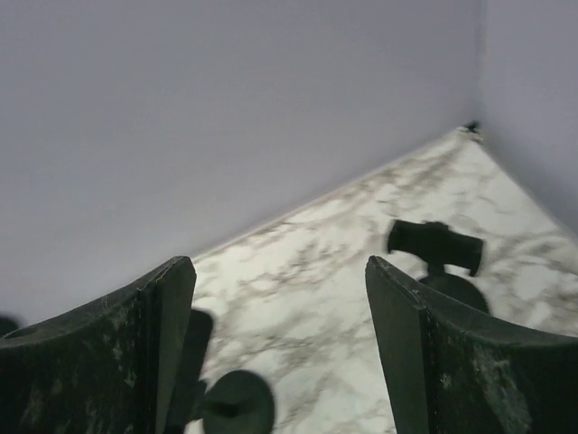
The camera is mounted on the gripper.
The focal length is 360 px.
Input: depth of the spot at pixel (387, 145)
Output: Depth: 61.1 cm.
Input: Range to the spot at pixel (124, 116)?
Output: The camera is 44.6 cm from the spot at pixel (124, 116).
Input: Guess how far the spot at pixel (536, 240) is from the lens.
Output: 46.9 cm from the camera.
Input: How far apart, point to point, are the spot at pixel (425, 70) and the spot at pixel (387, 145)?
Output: About 13.4 cm apart.
